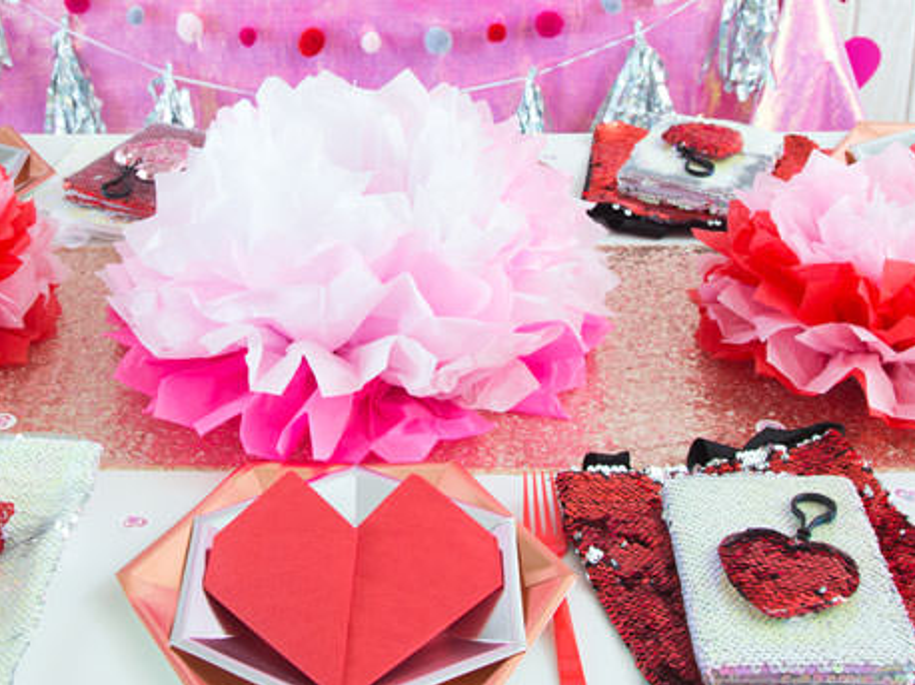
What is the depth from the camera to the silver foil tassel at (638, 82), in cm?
164.6
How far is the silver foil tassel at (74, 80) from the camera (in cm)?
172.7
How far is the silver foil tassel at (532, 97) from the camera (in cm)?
167.8
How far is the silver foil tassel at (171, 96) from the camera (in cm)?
171.1
